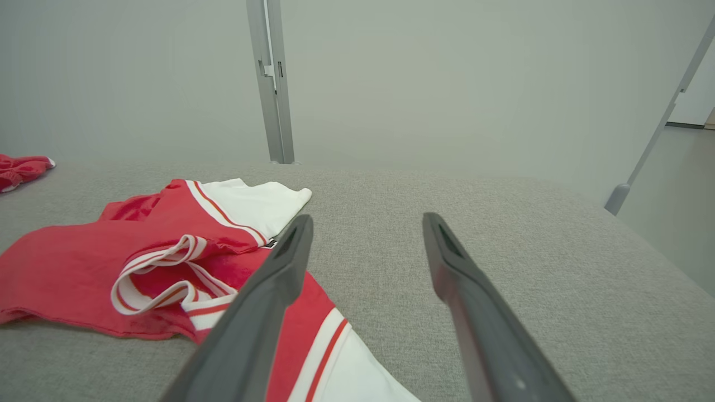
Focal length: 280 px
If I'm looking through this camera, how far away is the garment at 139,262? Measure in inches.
The camera is 7.3 inches from the garment at 139,262.
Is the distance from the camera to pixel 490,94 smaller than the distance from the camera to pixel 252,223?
no
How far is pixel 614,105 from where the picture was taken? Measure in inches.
It's 26.1 inches away.
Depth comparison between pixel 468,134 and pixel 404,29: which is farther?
Pixel 468,134, it's more distant.
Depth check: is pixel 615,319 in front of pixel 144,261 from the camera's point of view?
no
